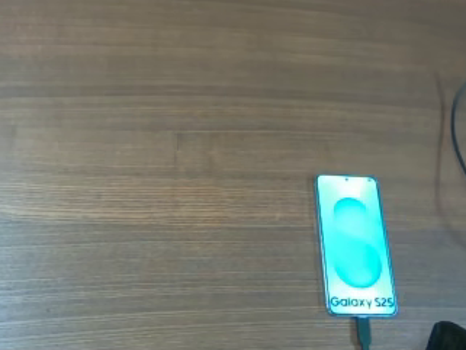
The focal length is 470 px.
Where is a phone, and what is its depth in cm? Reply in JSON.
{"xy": [353, 237], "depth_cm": 47.8}
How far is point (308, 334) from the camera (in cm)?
43.7
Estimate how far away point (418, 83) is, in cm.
57.6
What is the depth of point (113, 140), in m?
0.485
